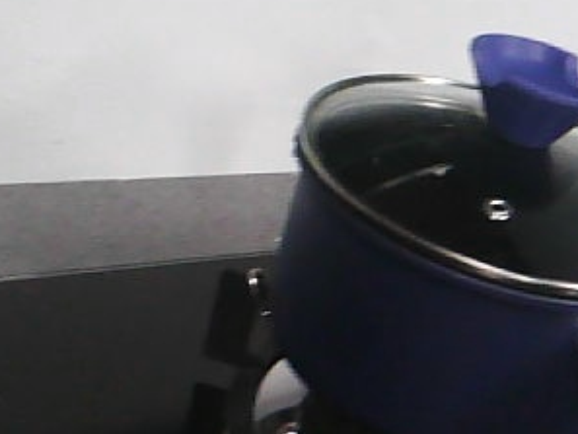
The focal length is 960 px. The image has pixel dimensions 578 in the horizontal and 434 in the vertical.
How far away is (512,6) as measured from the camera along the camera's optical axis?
68.6 cm

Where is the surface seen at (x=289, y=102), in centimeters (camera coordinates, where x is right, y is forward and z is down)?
(0.1, 63.9, -7.5)

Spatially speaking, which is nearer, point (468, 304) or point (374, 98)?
point (468, 304)

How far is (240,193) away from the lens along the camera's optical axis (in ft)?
2.05

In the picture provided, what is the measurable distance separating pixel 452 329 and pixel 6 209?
31.2 centimetres

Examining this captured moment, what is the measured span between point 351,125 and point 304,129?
0.02 metres

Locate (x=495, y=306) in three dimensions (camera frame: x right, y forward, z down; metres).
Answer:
(0.069, 0.315, 0.030)

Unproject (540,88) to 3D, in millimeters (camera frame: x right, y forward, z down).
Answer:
(88, 331, -45)

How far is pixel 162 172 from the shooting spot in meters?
0.63

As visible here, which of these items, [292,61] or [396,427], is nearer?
[396,427]

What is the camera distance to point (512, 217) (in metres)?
0.33

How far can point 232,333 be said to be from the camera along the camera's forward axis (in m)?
0.44

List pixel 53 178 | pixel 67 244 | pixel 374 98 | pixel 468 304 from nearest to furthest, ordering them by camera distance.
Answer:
pixel 468 304 < pixel 374 98 < pixel 67 244 < pixel 53 178

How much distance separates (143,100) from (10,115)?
0.07 meters

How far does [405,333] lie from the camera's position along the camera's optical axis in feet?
1.09

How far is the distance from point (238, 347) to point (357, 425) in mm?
80

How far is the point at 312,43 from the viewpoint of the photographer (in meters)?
0.62

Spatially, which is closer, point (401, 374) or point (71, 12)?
point (401, 374)

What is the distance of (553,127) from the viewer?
348 millimetres

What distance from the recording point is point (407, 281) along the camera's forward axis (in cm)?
32.4

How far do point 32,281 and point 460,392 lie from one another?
248mm

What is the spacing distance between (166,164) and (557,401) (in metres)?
0.35

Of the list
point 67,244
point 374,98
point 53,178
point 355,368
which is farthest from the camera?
point 53,178
